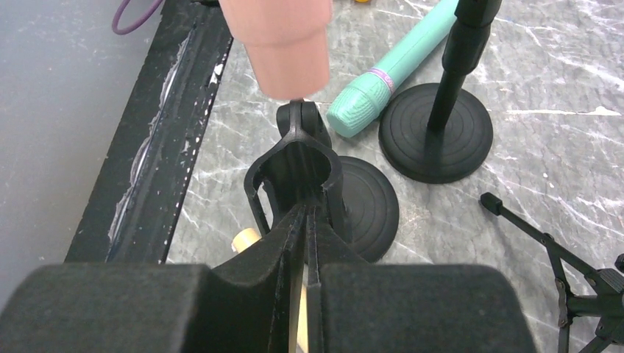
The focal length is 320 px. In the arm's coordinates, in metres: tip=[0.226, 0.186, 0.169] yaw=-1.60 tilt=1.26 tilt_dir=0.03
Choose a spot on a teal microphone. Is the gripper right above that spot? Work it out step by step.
Teal microphone: at (360, 102)
Spot straight below the gripper: (342, 260)
Error right in the picture ~ 0.026 m
Error up in the picture ~ 0.143 m
Picture right, in the arm's axes = (cos(yaw), sin(yaw)) = (cos(-1.60), sin(-1.60)) = (-0.029, -1.000)
Picture up, in the arm's axes = (-sin(yaw), cos(yaw)) = (1.000, -0.029)
Move = error right * picture right + error up * picture up = 0.026 * (-0.029, -1.000) + 0.143 * (1.000, -0.029) = (0.142, -0.030) m
New position = tip + move = (0.226, 0.186) + (0.142, -0.030) = (0.368, 0.156) m
Length of the move = sqrt(0.142**2 + (-0.030)**2) = 0.145 m
Lined up (within 0.02 m)? 0.145 >= 0.02, so no
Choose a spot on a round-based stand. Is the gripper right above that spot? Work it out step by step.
Round-based stand: at (434, 157)
Spot straight below the gripper: (342, 260)
Error right in the picture ~ 0.092 m
Error up in the picture ~ 0.092 m
Picture right, in the arm's axes = (cos(yaw), sin(yaw)) = (cos(-1.60), sin(-1.60)) = (-0.029, -1.000)
Picture up, in the arm's axes = (-sin(yaw), cos(yaw)) = (1.000, -0.029)
Move = error right * picture right + error up * picture up = 0.092 * (-0.029, -1.000) + 0.092 * (1.000, -0.029) = (0.089, -0.095) m
New position = tip + move = (0.226, 0.186) + (0.089, -0.095) = (0.315, 0.091) m
Length of the move = sqrt(0.089**2 + (-0.095)**2) = 0.130 m
Lined up (within 0.02 m)? 0.130 >= 0.02, so no
